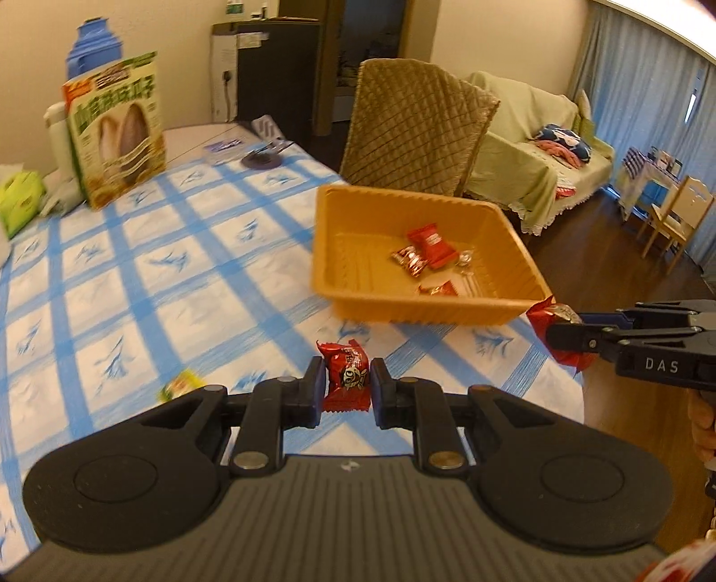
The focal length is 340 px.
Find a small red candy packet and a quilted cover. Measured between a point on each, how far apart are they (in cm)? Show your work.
Small red candy packet: at (347, 362), depth ≈ 14.5 cm
Quilted cover: at (419, 122), depth ≈ 83.2 cm
Gap across the image ≈ 51.5 cm
Depth gap = 83.2 - 14.5 = 68.7 cm
Total distance = sqrt(gap across the image^2 + depth gap^2) = sqrt(51.5^2 + 68.7^2) = 85.9 cm
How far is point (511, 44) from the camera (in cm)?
183.9
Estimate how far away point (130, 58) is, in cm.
37.1
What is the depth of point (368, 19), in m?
2.981
